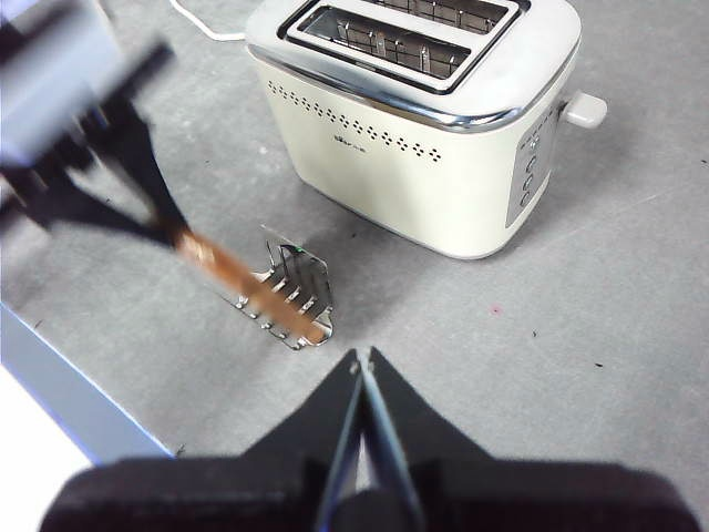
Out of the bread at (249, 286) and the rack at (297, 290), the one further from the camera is the rack.
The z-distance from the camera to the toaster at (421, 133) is 34.0 centimeters.
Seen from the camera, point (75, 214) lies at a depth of 28.6 centimeters.
